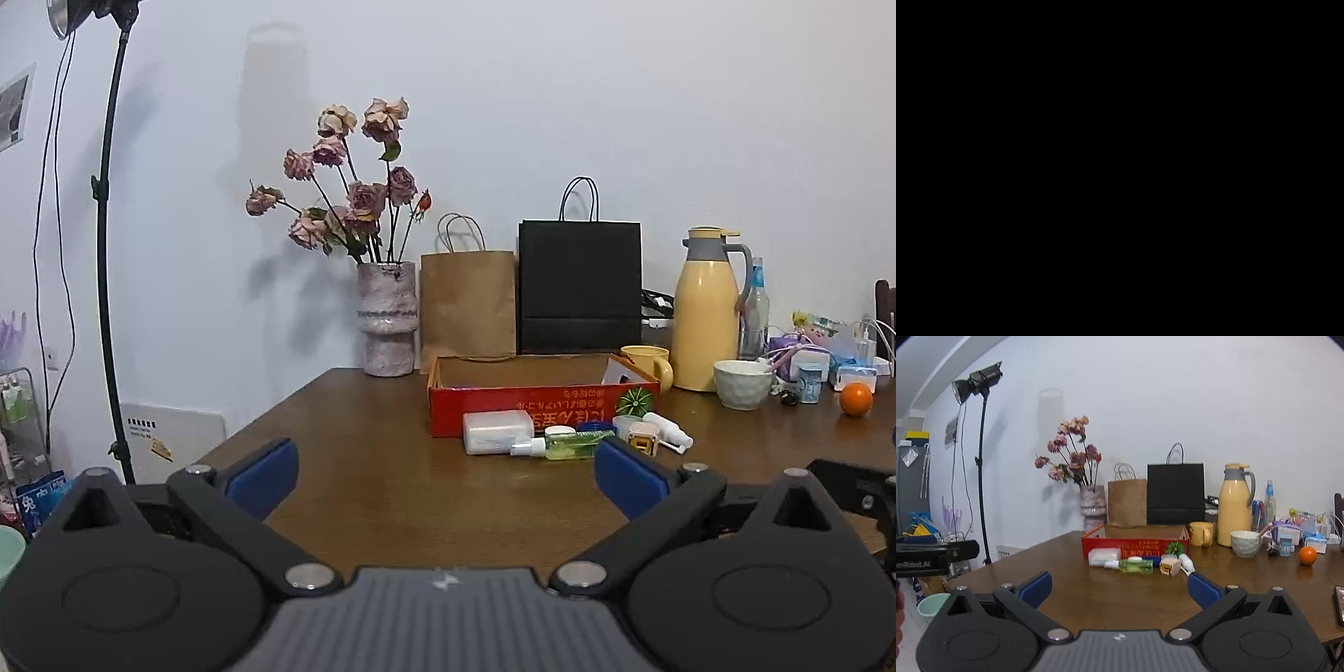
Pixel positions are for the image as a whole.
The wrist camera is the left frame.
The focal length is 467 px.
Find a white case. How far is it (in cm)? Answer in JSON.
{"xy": [496, 432], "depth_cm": 55.2}
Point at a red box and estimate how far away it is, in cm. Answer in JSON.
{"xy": [513, 403], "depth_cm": 60.9}
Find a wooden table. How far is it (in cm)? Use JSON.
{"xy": [357, 509], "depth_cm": 42.6}
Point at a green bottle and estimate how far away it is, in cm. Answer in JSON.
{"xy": [566, 444], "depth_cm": 53.3}
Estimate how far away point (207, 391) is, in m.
1.146
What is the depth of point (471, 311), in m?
0.979
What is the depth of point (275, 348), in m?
1.110
